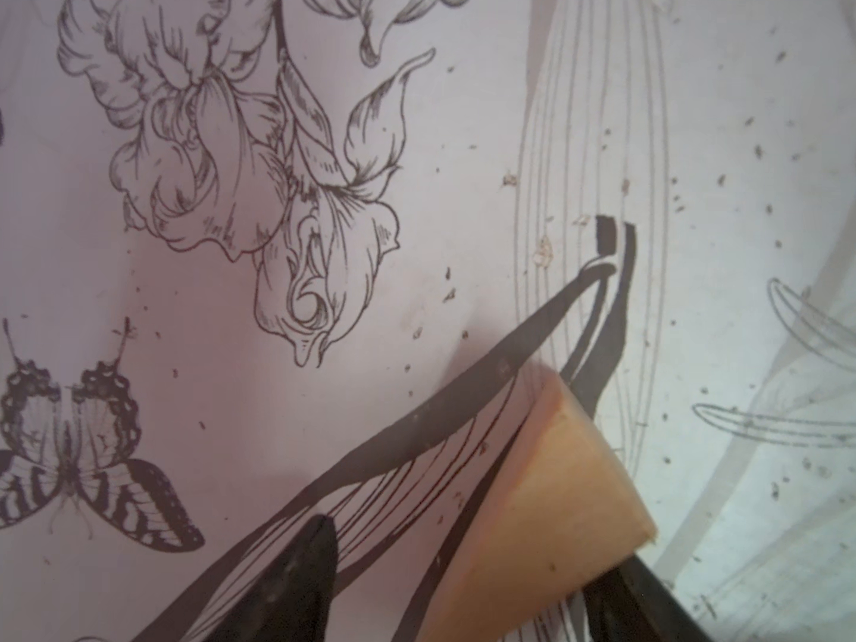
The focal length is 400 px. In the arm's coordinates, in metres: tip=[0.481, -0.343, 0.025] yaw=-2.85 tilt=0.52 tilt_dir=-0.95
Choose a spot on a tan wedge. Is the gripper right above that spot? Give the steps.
Tan wedge: at (544, 501)
Where the gripper would land: (461, 540)
Error right in the picture ≈ 0.019 m
Error up in the picture ≈ 0.018 m
Picture right, in the arm's axes = (cos(yaw), sin(yaw)) = (cos(-2.85), sin(-2.85)) = (-0.958, -0.287)
Picture up, in the arm's axes = (-sin(yaw), cos(yaw)) = (0.287, -0.958)
Move = error right × picture right + error up × picture up = 0.019 × (-0.958, -0.287) + 0.018 × (0.287, -0.958) = (-0.013, -0.023) m
Target = tip + move = (0.481, -0.343) + (-0.013, -0.023) = (0.468, -0.366) m
Distance to move = √((-0.013)² + (-0.023)²) = 0.026 m
Lined up (within 0.02 m)? 0.026 ≥ 0.02, so no
